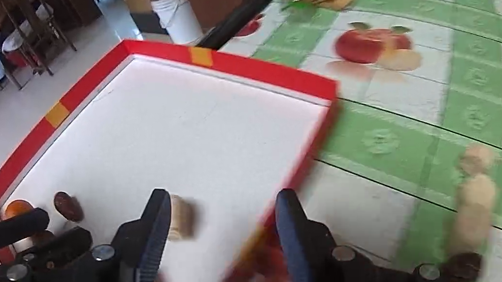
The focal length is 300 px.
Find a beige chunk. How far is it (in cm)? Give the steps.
Pixel: (182, 217)
Opposite edges: (182, 240), (184, 198)
Size in the image = sqrt((184 - 182)^2 + (240 - 198)^2) = 42 px
True size ≈ 2.7 cm
Depth = focal length * true size / size in the image = 300 * 2.7 / 42 = 19.3 cm
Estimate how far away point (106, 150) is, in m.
0.26
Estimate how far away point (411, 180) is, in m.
0.16
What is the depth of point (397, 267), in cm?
12.9
